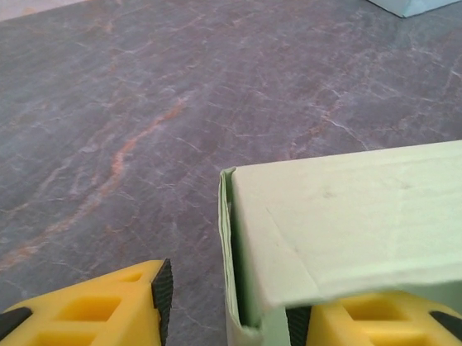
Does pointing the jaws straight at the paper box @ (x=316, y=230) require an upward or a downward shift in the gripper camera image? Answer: The answer is up.
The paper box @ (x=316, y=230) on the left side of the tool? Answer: no
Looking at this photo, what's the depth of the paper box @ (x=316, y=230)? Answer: About 3 inches from the camera.
